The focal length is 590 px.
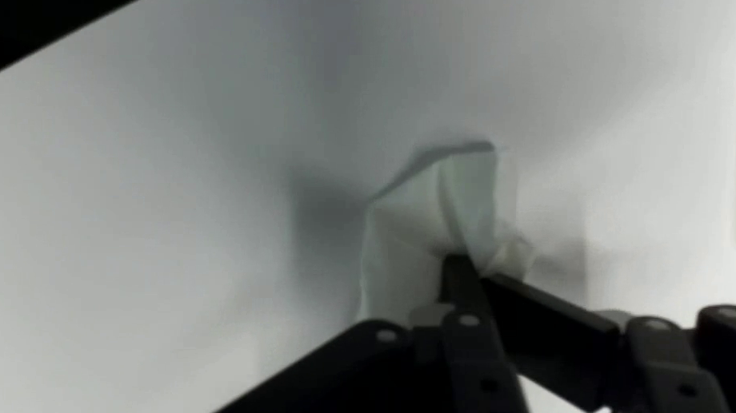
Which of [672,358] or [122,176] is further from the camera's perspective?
[122,176]

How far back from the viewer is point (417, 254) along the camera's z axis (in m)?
0.173

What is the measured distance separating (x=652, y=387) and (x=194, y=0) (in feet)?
0.480

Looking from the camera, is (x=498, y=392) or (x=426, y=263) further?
(x=426, y=263)

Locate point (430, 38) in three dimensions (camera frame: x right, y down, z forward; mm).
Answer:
(18, -48, 169)

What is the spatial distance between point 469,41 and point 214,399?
0.434 ft

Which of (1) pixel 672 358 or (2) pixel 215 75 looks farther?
(2) pixel 215 75

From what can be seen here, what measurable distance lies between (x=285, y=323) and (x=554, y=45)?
114 mm

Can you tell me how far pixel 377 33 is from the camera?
168 millimetres

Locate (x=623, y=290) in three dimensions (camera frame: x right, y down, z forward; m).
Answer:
(0.079, 0.026, 0.180)

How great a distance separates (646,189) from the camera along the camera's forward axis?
17.6cm

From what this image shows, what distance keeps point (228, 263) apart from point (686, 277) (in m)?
0.139

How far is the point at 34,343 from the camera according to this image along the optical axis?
0.577 ft

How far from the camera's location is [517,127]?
173mm

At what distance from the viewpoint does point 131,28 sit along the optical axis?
0.165 m

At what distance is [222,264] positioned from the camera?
17.5cm

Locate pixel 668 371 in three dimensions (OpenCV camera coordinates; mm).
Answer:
(51, 28, 99)

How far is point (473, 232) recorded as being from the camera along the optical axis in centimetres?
17.1

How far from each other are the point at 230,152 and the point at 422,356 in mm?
85

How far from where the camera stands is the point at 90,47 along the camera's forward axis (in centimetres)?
16.6

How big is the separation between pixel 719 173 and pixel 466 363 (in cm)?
12.0
